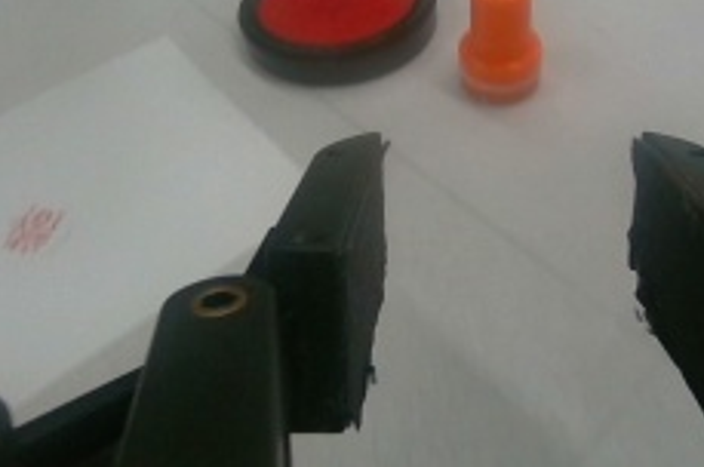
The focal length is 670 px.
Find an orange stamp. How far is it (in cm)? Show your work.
Position in the image: (502, 41)
Edges: (465, 35), (536, 35)
Span in the image = 536 - 465 = 71 px
Real span ~ 2.2 cm
Distance from the camera = focal length * real span / span in the image = 670 * 2.2 / 71 = 20.8 cm
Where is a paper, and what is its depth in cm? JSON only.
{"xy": [32, 228], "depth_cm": 18.8}
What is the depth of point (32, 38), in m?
0.249
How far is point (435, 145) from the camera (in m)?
0.201
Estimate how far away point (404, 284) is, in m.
0.169
